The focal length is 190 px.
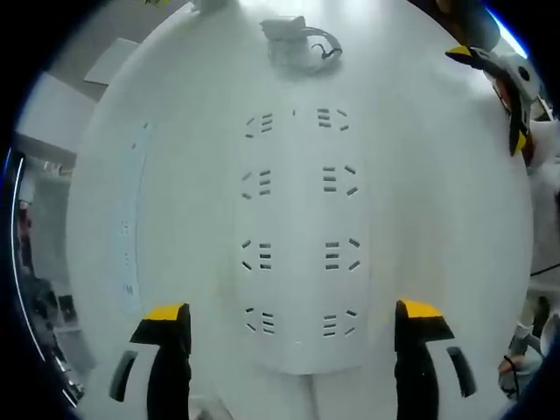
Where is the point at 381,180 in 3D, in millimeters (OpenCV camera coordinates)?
(76, -30, 132)

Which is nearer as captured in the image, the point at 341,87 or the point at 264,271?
the point at 264,271

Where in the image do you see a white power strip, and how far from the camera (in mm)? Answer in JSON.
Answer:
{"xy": [299, 249], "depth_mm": 108}

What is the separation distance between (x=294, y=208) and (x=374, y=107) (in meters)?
0.129

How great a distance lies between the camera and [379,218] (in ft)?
0.430

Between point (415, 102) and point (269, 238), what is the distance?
0.198 metres

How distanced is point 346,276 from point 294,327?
0.048m

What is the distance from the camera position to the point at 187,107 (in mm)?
174

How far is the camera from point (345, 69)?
0.145 metres

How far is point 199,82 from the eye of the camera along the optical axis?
0.176 meters

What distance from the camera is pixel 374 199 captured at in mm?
133

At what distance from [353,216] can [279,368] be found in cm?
12.1

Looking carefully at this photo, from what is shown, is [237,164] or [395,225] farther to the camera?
[237,164]

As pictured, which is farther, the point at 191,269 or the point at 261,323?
the point at 191,269

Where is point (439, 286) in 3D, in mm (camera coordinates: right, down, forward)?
(137, 61, 115)

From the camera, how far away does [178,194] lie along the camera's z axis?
16.2cm

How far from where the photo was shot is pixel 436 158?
4.88 inches

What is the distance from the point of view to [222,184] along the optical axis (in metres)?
0.153
